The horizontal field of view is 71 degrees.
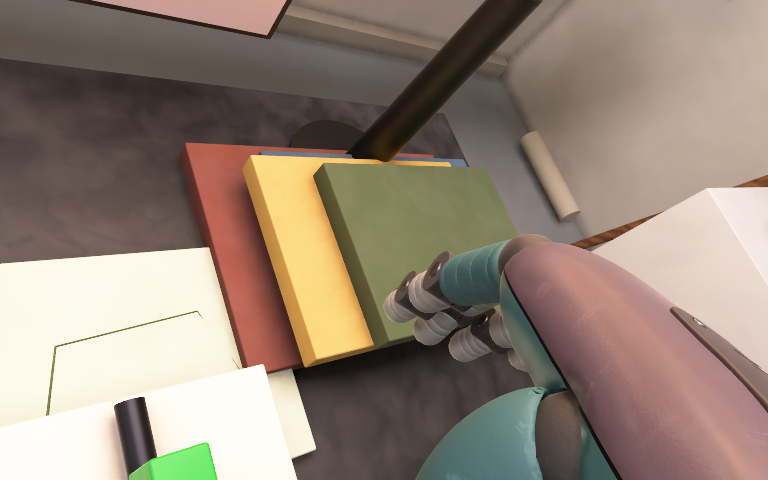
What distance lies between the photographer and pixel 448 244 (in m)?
0.617

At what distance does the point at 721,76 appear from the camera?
214.9 cm

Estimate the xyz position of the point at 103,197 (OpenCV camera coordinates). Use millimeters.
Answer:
(-272, -41, 522)

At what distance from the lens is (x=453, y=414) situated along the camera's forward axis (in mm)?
639

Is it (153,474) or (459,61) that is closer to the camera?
(153,474)

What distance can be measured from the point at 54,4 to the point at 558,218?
2.130m

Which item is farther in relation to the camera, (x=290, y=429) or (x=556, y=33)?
(x=556, y=33)

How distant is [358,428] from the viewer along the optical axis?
55.9 cm

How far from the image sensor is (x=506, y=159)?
2.559 m

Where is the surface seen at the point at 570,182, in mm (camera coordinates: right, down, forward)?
(926, -286, 2677)

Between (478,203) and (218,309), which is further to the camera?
(478,203)

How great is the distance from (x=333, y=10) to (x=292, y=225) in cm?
182.6

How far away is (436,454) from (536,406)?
0.075 ft

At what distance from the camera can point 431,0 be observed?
7.462 ft

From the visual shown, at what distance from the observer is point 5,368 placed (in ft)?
1.319

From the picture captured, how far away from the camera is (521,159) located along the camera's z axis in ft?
8.662

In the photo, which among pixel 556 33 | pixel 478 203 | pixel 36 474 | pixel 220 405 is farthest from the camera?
pixel 556 33

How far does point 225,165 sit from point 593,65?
239.4 cm

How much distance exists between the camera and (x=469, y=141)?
96.39 inches

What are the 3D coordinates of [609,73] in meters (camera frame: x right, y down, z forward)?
(1.042, -0.770, 2.491)

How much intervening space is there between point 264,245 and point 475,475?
0.498m

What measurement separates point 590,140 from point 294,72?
1454 mm

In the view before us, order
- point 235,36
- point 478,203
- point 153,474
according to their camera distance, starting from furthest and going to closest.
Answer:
point 235,36
point 478,203
point 153,474
